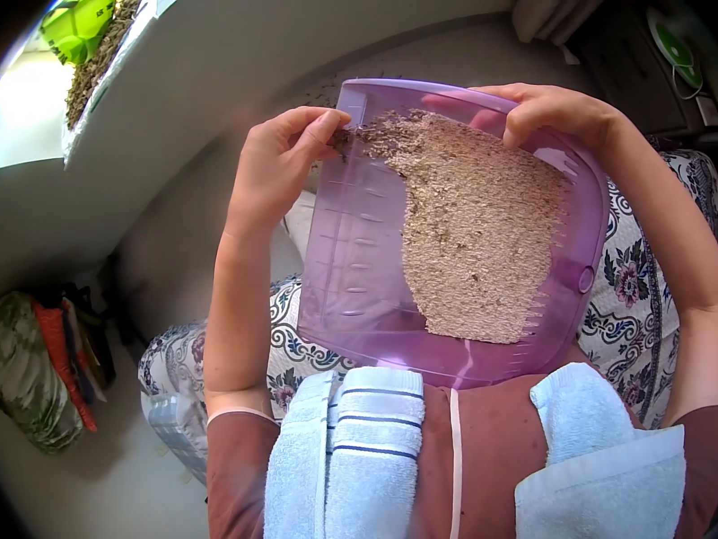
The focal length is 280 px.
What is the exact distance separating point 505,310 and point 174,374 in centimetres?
87.6

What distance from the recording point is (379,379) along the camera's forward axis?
0.19 metres

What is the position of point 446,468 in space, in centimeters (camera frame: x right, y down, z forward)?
(5.5, 12.7, 13.7)

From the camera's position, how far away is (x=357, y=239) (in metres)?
0.26

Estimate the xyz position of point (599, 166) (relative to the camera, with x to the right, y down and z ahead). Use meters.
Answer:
(0.204, -0.093, 0.157)

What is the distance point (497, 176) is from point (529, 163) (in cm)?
3.6

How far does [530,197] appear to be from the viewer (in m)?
0.21

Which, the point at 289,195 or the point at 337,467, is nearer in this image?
the point at 337,467

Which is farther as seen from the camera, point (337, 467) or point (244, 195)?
point (244, 195)

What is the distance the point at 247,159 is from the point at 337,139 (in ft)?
0.28

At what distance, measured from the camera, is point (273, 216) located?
199mm

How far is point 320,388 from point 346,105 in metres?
0.26

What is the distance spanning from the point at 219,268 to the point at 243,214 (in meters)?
0.06

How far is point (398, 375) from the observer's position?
0.19m

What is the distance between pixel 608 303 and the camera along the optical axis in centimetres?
36.7

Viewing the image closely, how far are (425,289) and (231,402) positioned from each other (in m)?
0.23

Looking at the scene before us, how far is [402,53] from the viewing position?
2.427 ft

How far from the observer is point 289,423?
0.20 m

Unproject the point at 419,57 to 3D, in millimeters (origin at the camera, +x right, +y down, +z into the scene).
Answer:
(200, -741, 734)

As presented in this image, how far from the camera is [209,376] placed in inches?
9.92
